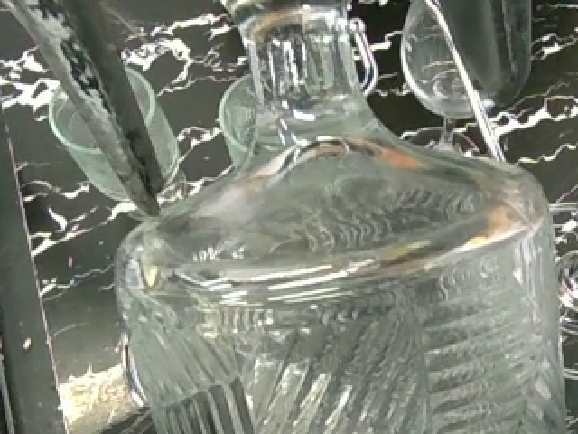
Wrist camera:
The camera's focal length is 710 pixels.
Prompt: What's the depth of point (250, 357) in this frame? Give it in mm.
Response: Approximately 88 millimetres

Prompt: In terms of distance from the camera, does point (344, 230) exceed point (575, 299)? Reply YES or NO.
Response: NO

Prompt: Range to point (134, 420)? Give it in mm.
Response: Approximately 124 millimetres

